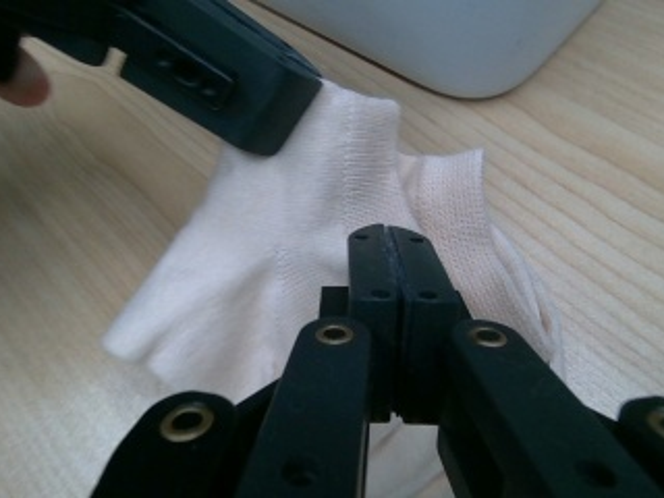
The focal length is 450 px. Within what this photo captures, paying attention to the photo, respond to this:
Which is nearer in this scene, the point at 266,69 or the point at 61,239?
the point at 266,69

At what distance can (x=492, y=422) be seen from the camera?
0.174 ft

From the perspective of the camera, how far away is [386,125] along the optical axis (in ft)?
0.33

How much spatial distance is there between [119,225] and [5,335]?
1.88 inches

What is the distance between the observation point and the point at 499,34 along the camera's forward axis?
143 millimetres

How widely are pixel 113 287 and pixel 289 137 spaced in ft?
0.27

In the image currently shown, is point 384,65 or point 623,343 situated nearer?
point 623,343

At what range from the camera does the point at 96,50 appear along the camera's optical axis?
0.297ft

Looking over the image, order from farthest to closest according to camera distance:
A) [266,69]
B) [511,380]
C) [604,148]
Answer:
[604,148]
[266,69]
[511,380]

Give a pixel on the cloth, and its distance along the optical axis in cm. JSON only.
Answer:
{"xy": [272, 227], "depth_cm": 10.3}

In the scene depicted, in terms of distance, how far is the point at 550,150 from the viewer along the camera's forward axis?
0.16 m

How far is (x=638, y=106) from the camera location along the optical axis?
167 millimetres

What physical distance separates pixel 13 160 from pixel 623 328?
22.2 centimetres

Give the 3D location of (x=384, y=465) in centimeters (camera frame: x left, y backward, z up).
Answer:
(-1.1, -9.7, -4.7)

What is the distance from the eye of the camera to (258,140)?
109mm

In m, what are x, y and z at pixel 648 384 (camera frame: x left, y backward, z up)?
(-0.086, -0.119, -0.037)

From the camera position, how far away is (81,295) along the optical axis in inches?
5.81

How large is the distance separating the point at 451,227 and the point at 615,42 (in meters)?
0.14
